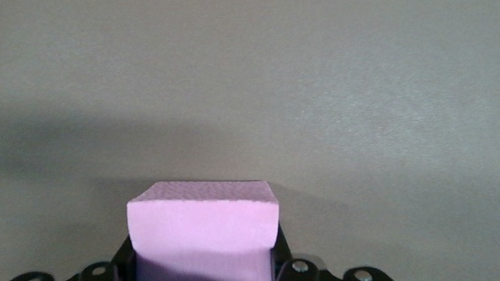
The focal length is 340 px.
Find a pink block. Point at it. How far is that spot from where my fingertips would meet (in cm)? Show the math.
Where the fingertips would meet: pixel (208, 234), depth ≈ 16.4 cm
Pink block: pixel (204, 236), depth ≈ 12.4 cm
Forward = object depth - fingertip depth = 12.4 - 16.4 = -4.0 cm
Right of the fingertips ≈ 0.1 cm
Down from the fingertips ≈ -1.4 cm
Total distance = √(forward² + right² + down²) = √((-4.0)² + 0.1² + (-1.4)²) = 4.2 cm
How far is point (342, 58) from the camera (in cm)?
19.1
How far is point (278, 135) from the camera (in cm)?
19.0
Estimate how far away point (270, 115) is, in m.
0.19
